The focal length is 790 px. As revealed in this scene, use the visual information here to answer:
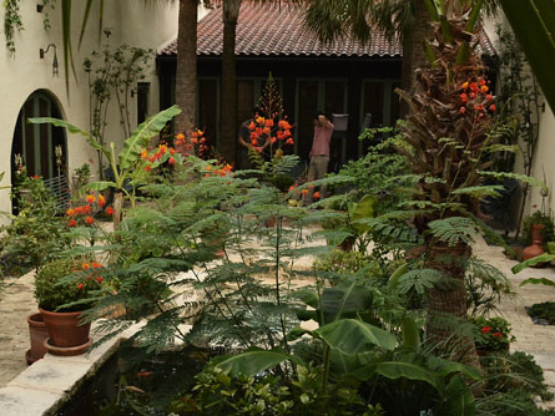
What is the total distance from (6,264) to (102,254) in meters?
3.17

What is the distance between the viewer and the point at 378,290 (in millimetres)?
5551

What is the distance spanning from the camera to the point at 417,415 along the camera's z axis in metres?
4.92

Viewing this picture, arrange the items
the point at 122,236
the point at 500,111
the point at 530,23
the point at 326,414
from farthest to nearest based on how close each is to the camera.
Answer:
the point at 500,111, the point at 122,236, the point at 326,414, the point at 530,23

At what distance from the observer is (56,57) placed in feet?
45.5

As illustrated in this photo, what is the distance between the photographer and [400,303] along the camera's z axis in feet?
19.0

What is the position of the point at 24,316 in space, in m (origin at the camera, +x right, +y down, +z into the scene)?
(-3.06, 1.32, 9.23)

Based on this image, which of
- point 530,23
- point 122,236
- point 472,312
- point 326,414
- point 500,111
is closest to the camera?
point 530,23

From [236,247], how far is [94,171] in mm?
11119

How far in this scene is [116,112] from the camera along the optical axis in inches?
663

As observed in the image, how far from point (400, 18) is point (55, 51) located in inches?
260

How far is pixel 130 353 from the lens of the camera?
514 cm

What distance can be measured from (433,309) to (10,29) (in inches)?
348

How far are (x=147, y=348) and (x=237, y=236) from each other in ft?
3.51

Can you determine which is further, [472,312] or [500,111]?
[500,111]

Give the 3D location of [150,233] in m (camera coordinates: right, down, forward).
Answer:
(-0.89, 0.18, 5.41)

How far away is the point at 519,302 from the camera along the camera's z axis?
10455mm

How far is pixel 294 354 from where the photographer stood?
202 inches

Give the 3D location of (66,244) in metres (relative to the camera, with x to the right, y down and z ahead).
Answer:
(-2.75, 0.48, 10.03)

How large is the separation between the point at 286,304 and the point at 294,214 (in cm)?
58

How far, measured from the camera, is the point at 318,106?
20.3 meters

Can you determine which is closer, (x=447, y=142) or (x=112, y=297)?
(x=112, y=297)
